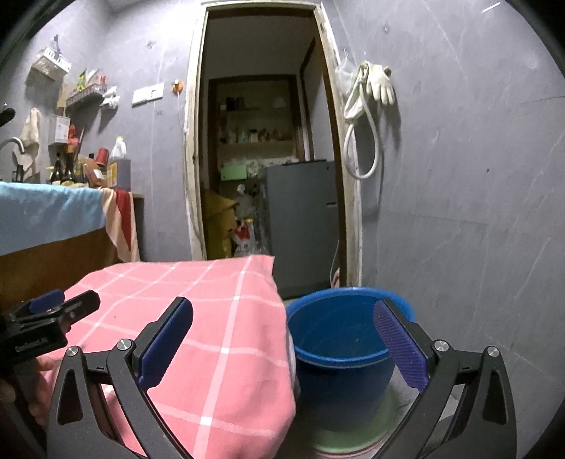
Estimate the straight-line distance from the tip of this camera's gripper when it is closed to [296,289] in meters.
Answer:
1.277

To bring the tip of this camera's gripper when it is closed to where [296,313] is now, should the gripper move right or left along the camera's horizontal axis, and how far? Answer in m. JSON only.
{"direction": "right", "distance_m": 0.034}

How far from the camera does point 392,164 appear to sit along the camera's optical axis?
0.783 metres

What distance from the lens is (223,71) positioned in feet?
5.894

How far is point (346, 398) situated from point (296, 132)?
87.00 inches

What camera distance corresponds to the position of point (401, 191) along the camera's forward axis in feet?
2.472

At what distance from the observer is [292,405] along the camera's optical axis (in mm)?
177

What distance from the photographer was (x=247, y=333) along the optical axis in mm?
252

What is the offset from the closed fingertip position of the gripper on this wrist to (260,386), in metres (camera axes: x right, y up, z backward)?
(-0.022, -0.119, -0.054)

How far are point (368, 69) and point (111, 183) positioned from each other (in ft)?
3.702

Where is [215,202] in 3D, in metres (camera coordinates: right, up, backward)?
(-0.542, 0.277, -1.762)

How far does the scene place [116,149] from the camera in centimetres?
64.3

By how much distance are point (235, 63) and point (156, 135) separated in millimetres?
1611

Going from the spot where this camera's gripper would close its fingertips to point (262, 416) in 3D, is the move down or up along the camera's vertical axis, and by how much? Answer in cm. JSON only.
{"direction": "down", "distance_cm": 13.2}

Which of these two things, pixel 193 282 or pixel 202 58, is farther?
pixel 202 58

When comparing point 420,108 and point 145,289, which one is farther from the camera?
point 420,108

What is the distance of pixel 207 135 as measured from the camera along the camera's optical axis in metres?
1.945

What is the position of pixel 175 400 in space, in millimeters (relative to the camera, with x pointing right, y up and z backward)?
(-95, -150, -137)

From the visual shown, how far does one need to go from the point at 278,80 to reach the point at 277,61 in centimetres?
27.7

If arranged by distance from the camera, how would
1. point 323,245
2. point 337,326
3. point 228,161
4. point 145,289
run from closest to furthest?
point 145,289 → point 337,326 → point 323,245 → point 228,161

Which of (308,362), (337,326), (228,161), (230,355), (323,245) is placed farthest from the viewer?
(228,161)

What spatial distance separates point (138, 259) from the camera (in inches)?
27.74

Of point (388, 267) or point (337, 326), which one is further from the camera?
point (388, 267)

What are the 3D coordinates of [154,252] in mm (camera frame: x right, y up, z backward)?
(-559, -77, -852)

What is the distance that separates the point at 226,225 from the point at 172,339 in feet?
5.819

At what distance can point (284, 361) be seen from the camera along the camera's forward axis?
0.773 feet

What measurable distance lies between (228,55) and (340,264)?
2109 millimetres
